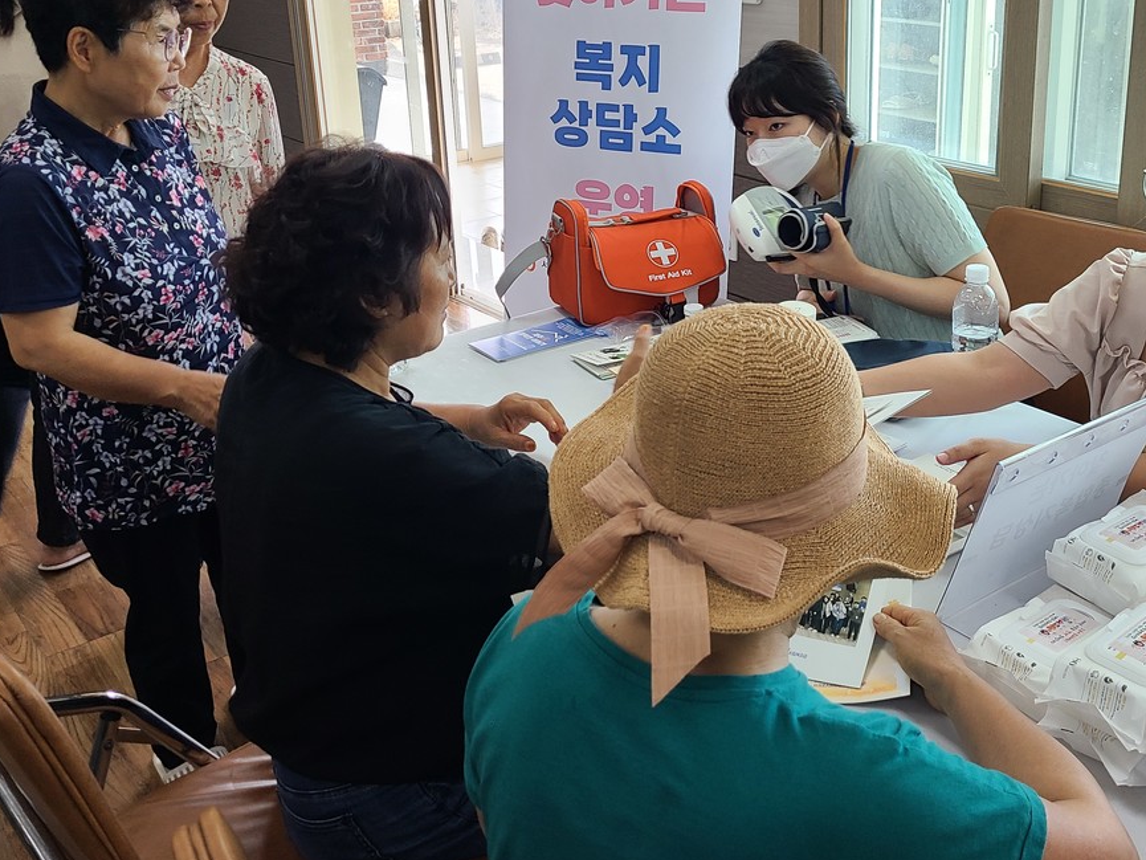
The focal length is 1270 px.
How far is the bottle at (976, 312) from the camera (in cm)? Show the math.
Edges: (976, 263), (976, 350)
True span: about 12.7 cm
Apparent span = 350 - 263 = 87 px
Depth = focal length * true span / apparent span = 1270 * 12.7 / 87 = 185.4 cm
